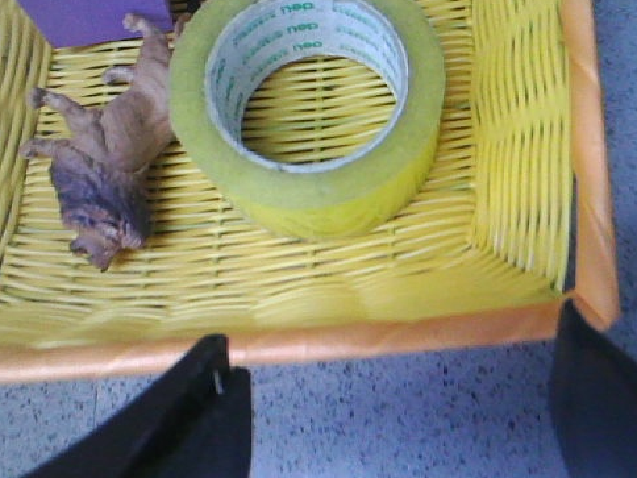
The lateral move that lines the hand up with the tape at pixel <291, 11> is 4.4 cm left.
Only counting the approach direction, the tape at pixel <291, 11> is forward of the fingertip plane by 19.4 cm.
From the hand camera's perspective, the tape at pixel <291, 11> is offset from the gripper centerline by 4.8 cm up.
